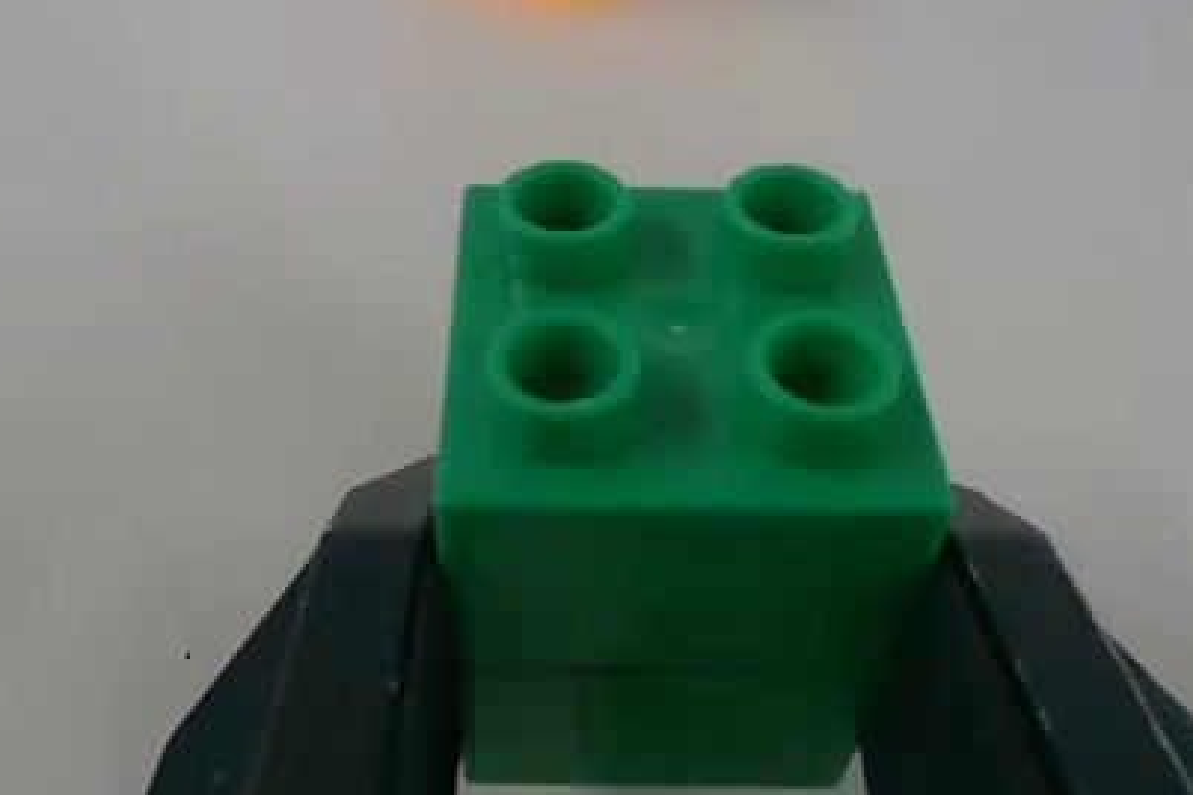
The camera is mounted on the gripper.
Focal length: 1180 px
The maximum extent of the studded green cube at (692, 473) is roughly 1.8 in.
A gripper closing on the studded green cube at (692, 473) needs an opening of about 1.3 in.
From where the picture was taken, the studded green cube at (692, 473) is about 2.9 in away.
